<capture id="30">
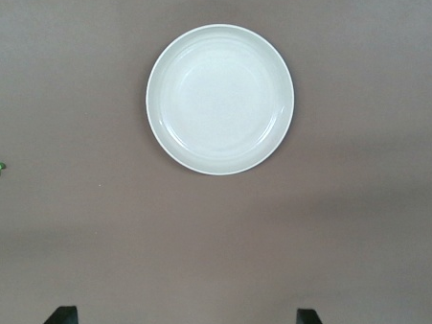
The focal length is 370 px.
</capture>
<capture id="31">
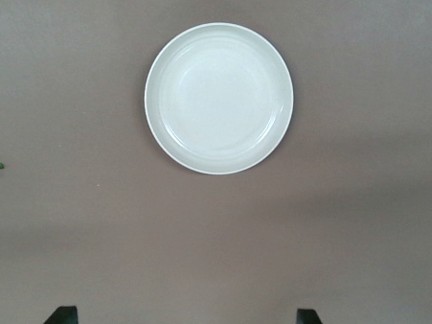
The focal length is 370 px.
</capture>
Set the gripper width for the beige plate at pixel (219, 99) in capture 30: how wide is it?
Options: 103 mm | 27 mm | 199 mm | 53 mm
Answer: 199 mm
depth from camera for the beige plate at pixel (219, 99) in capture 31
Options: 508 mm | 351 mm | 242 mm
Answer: 508 mm
